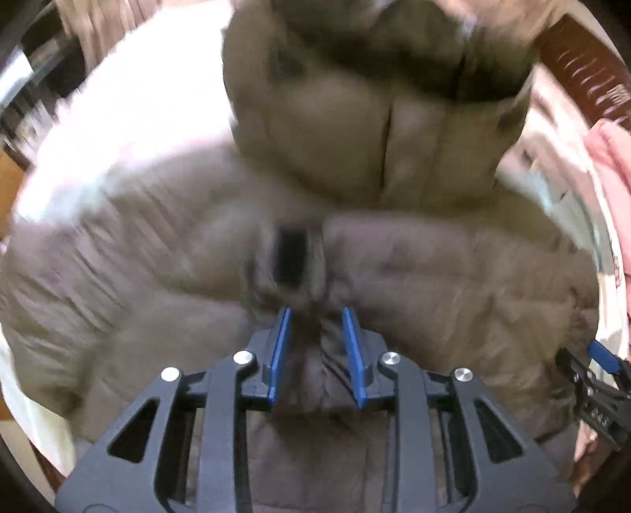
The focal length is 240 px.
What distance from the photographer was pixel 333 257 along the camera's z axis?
144 mm

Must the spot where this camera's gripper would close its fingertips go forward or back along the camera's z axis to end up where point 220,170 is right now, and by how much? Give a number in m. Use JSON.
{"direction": "forward", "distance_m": 0.029}

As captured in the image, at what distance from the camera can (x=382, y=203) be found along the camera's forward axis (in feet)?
0.504

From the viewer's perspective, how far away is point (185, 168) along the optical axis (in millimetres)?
158

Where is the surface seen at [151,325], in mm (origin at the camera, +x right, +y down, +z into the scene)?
(-103, 46, 126)

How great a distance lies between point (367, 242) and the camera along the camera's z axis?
143 mm

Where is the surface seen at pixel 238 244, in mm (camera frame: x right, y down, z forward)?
(-44, -5, 143)

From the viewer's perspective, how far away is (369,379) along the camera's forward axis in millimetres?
72

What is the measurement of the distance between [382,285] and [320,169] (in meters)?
0.082

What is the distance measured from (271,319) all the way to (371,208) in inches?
3.69

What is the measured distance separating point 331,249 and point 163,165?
14.8 cm

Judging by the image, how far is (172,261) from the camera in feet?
0.456

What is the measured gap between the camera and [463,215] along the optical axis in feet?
0.482

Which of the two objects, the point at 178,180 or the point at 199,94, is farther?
the point at 199,94

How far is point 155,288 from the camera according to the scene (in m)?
0.133

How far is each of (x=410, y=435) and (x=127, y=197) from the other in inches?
8.68

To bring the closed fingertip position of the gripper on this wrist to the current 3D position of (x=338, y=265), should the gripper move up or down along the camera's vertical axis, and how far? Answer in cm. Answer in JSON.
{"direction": "up", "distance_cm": 2.8}

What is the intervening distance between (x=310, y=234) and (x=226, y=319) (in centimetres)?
7.1

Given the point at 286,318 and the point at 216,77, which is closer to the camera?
the point at 286,318

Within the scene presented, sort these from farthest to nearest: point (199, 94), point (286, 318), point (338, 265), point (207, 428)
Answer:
point (199, 94)
point (338, 265)
point (286, 318)
point (207, 428)

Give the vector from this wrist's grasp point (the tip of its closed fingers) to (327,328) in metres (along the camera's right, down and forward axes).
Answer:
(0.009, 0.007, 0.000)

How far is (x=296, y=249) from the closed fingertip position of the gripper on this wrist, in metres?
0.040

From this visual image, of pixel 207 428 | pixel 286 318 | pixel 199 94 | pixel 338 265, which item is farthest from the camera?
pixel 199 94

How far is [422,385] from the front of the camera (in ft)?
0.203

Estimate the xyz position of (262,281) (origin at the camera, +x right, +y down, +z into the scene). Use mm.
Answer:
(-28, 16, 136)

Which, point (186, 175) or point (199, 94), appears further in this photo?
point (199, 94)

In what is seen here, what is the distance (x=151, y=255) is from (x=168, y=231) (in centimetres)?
2.1
